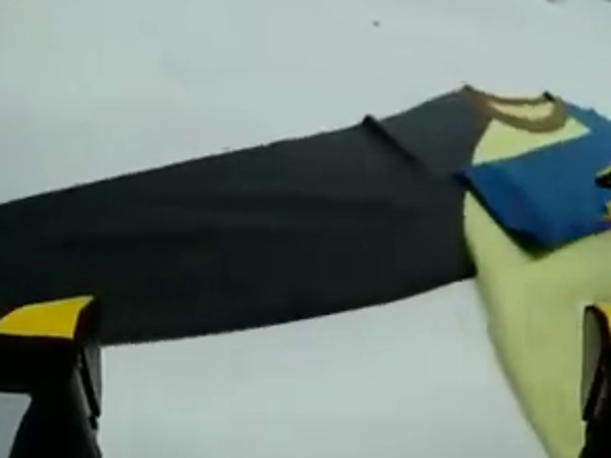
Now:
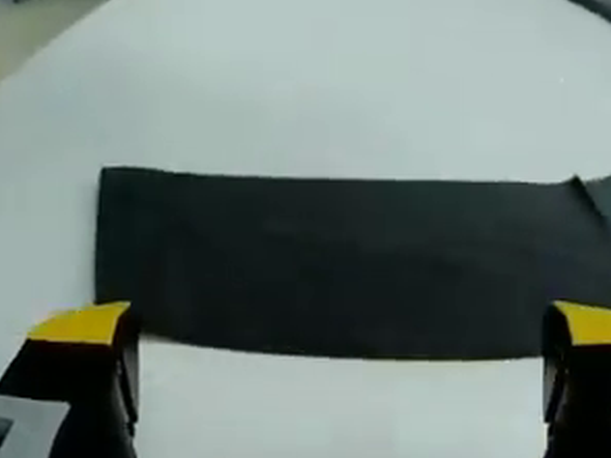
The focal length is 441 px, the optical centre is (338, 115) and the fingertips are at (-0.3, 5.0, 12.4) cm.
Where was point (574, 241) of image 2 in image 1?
[376, 182]
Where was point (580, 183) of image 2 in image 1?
[375, 122]
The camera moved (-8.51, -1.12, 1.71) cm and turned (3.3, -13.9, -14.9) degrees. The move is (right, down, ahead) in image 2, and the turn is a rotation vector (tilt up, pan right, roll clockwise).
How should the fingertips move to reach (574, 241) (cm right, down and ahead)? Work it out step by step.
Same point in image 1: (376, 182)
Lens distortion: too large to triangulate
Depth: about 25.8 cm
Right of the camera: about 16.0 cm
Down from the camera: about 8.5 cm
From the fingertips = (right, down, depth) - fingertips = (16.0, 8.5, 25.8) - (-0.3, 5.0, 12.4) = (16.3, 3.5, 13.4) cm
Between the fingers? no
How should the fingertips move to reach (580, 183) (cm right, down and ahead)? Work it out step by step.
Same point in image 1: (375, 122)
Lens distortion: too large to triangulate
Depth: about 30.5 cm
Right of the camera: about 19.1 cm
Down from the camera: about 5.3 cm
From the fingertips = (right, down, depth) - fingertips = (19.1, 5.3, 30.5) - (-0.3, 5.0, 12.4) = (19.4, 0.3, 18.1) cm
Between the fingers? no
